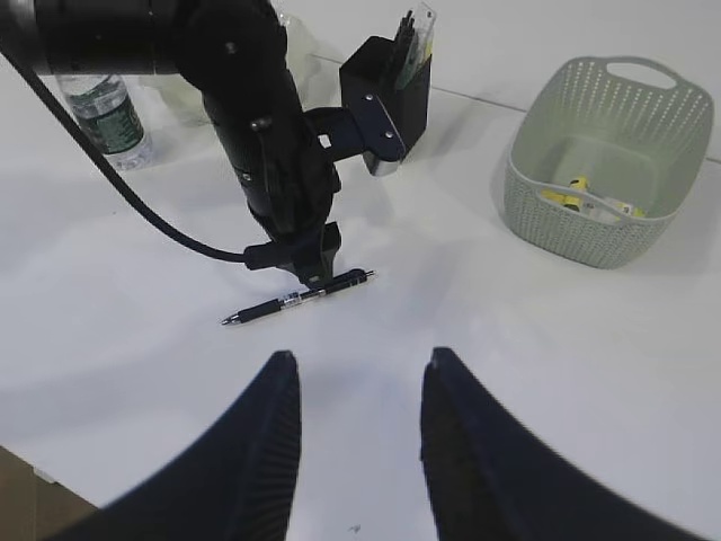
> Is the surface at 673,402 farther from the camera than the black pen holder @ 389,90, or is it the other way around? Answer in a sentence.
My answer is the black pen holder @ 389,90.
> Tell me the distance from the camera to the surface at 445,435. I need it in centimeters. Tell me briefly.
Roughly 9.6 cm from the viewpoint.
> The surface at 437,111 is it farther from camera than the surface at 518,193?
Yes.
